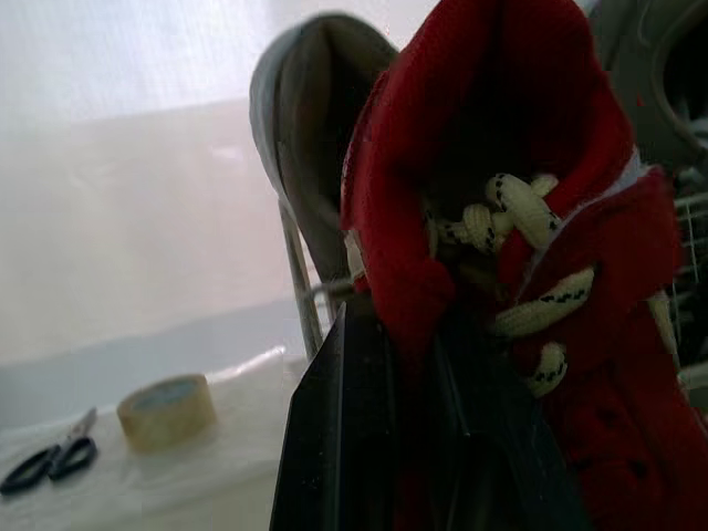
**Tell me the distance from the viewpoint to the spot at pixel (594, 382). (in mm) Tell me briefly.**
Its depth is about 83mm.

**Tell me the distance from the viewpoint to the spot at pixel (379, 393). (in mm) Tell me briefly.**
Its depth is about 62mm.

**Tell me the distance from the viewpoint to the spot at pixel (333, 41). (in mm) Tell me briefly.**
Its depth is about 162mm.

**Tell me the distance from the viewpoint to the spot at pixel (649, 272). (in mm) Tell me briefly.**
Its depth is about 80mm.

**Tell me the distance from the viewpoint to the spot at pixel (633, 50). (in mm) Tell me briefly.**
Its depth is about 218mm.

